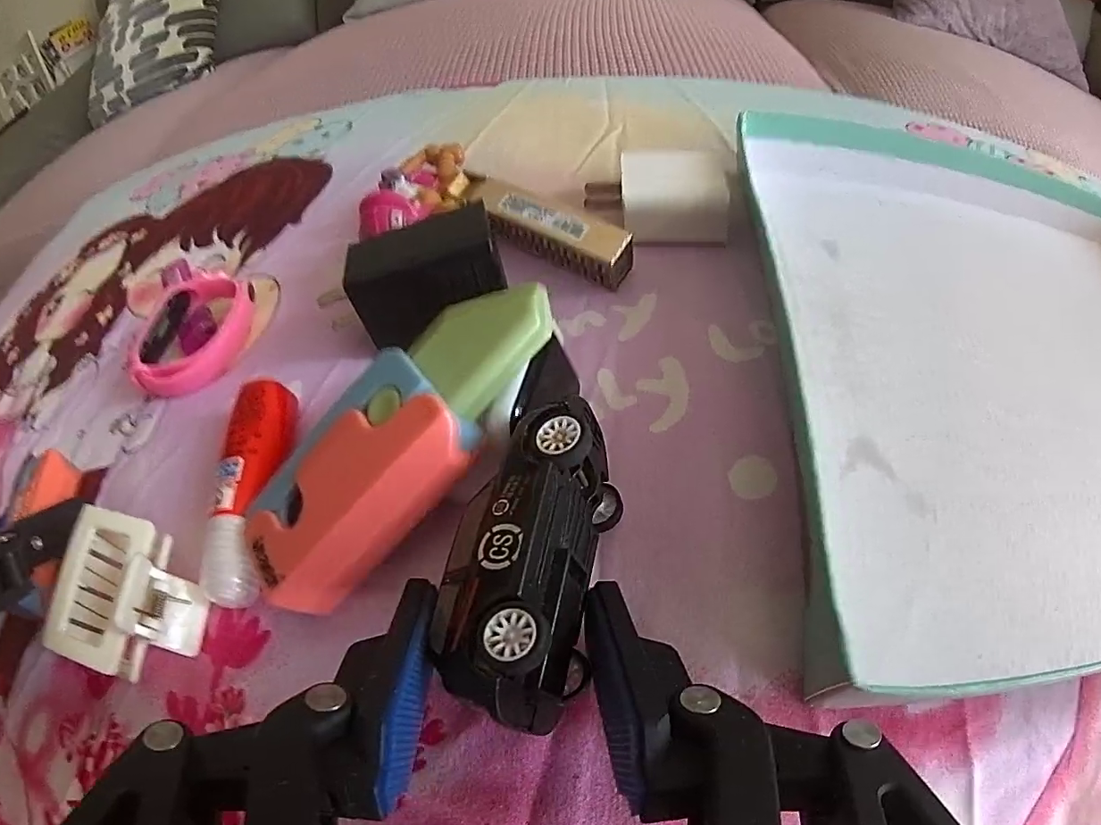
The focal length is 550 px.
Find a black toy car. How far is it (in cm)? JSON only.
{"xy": [522, 553], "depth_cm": 10.1}
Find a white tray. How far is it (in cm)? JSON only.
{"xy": [909, 339], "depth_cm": 14.9}
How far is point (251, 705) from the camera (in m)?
0.129
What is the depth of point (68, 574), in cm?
13.1
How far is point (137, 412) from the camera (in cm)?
20.7
